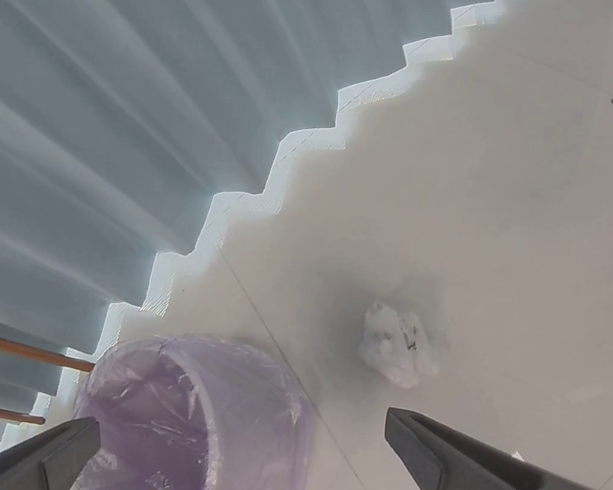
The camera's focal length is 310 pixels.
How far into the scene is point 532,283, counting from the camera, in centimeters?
37.5 cm
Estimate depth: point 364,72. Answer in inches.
25.2 in
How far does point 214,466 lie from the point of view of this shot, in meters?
0.197 m
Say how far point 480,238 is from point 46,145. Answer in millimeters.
647 mm
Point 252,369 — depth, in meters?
0.305 m
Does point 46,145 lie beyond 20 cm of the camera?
yes
